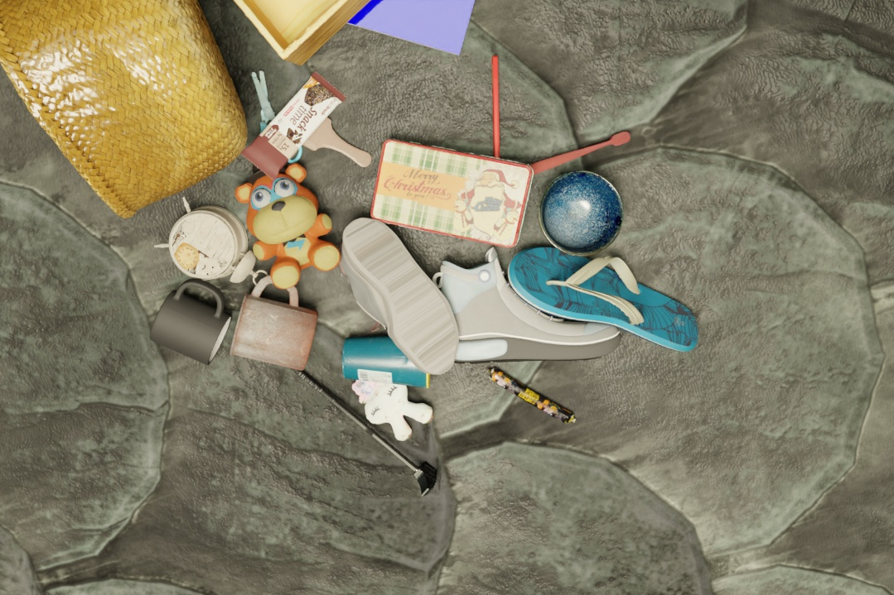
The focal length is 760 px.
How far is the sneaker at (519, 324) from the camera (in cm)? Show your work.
Edge pixels: (459, 336), (621, 334)
Actual size parallel to the image plane ≈ 22.5 cm
Size in the image = √((621 − 459)² + (336 − 334)²) = 162 px
Depth = focal length × actual size ÷ size in the image = 760 × 22.5 ÷ 162 = 105.6 cm
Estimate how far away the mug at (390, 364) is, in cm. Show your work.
Edge pixels: (342, 366), (429, 376)
Actual size parallel to the image plane ≈ 12.4 cm
Size in the image = √((429 − 342)² + (376 − 366)²) = 88 px
Depth = focal length × actual size ÷ size in the image = 760 × 12.4 ÷ 88 = 107.1 cm
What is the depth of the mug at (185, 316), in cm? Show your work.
Edge pixels: (209, 282), (179, 353)
Actual size parallel to the image plane ≈ 10.7 cm
Size in the image = √((209 − 179)² + (353 − 282)²) = 77 px
Depth = focal length × actual size ÷ size in the image = 760 × 10.7 ÷ 77 = 105.6 cm
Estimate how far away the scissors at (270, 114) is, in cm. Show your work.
Edge pixels: (251, 71), (296, 161)
Actual size parallel to the image plane ≈ 13.7 cm
Size in the image = √((296 − 251)² + (161 − 71)²) = 101 px
Depth = focal length × actual size ÷ size in the image = 760 × 13.7 ÷ 101 = 103.1 cm
